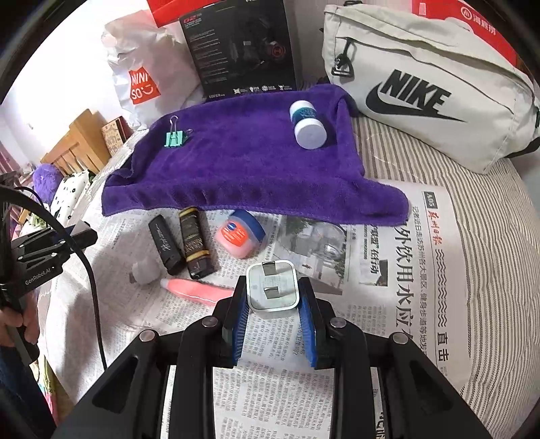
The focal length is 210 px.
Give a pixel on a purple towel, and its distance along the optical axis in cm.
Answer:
(243, 162), 24.0 cm

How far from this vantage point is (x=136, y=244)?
0.207 meters

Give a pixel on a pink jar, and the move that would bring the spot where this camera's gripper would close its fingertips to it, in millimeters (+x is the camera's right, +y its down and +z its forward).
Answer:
(239, 236), offset (-29, -31, 36)

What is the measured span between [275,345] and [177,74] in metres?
0.492

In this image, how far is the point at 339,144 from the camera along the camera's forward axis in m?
0.206

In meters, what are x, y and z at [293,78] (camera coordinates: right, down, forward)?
(0.036, -0.291, 0.322)

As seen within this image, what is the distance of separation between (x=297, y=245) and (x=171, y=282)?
0.378 feet

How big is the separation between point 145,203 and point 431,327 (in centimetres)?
32.1

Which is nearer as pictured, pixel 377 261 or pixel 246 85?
pixel 377 261

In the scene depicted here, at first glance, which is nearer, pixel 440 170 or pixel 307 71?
pixel 440 170

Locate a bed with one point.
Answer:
(473, 188)

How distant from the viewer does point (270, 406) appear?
104mm

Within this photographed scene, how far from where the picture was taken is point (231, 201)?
0.193 metres

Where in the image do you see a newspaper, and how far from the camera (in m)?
[405, 270], 0.142 m

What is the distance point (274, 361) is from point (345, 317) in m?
0.059

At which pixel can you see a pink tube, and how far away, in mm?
(192, 287), 156 mm

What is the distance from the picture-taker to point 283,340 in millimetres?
132

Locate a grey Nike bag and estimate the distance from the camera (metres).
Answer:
(421,91), 0.166 metres

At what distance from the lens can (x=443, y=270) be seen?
131 millimetres

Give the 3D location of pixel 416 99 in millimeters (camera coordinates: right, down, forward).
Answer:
(182, -166, 179)

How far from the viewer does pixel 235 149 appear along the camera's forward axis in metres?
0.260

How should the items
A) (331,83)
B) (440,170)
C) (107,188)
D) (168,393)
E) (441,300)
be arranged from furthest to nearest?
(331,83), (107,188), (440,170), (441,300), (168,393)

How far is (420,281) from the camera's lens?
133mm
